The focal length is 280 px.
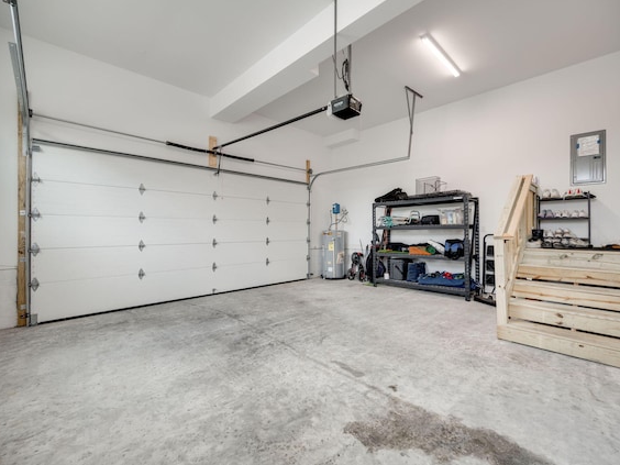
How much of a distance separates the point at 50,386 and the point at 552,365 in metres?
4.15

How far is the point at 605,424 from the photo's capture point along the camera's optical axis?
5.33ft

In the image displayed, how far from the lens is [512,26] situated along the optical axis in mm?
3526

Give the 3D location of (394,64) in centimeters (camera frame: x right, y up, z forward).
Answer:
(135, 267, 441)

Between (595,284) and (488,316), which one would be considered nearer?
(595,284)

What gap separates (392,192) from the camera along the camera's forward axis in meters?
6.26

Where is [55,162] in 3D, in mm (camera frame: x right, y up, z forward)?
(-3559, 989, 4126)

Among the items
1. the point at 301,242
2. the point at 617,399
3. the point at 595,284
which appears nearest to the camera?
the point at 617,399

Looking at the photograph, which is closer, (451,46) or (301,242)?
(451,46)

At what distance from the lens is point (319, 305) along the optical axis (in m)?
4.60

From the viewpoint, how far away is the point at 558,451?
1.44 metres

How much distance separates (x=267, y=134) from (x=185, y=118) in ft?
6.02

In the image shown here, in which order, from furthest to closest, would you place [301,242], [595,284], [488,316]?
1. [301,242]
2. [488,316]
3. [595,284]

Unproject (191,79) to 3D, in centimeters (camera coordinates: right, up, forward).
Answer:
(-203, 264, 497)

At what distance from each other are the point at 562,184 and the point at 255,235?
224 inches

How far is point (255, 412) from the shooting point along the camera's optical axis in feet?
6.15

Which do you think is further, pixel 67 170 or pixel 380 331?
pixel 67 170

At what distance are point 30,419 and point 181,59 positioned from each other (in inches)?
181

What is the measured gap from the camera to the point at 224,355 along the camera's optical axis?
277cm

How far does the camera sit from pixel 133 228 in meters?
4.75

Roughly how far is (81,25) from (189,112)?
1824 mm

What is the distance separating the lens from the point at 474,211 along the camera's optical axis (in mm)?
5269

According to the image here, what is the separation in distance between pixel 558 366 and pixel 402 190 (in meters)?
4.71
